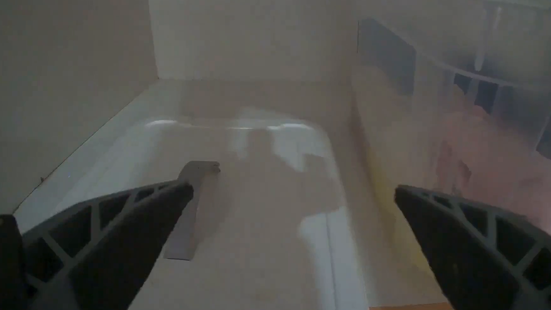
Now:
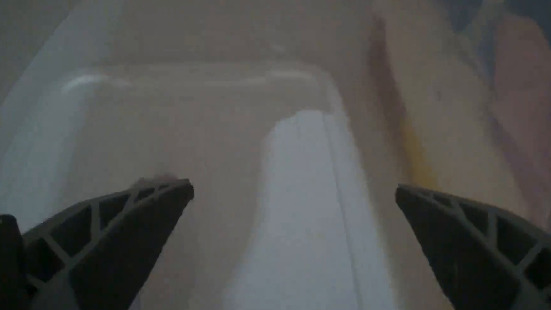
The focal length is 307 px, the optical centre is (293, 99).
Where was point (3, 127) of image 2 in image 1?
[98, 142]
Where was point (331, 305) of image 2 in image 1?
[308, 231]
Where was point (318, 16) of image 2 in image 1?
[319, 99]
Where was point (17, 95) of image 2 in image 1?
[109, 127]
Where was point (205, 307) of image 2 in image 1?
[231, 226]
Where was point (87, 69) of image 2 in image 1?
[162, 116]
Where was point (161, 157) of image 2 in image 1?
[210, 160]
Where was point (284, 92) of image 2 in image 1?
[291, 135]
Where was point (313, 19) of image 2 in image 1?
[316, 100]
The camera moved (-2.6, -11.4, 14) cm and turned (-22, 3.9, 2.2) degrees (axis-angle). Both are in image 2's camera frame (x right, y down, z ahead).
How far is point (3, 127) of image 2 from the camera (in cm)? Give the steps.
Match in image 1: (98, 142)
Lens distortion: too large to triangulate
Depth by eye ≈ 26.0 cm
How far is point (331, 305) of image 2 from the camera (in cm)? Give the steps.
Match in image 1: (308, 231)
Lens distortion: too large to triangulate
Depth by eye ≈ 17.2 cm
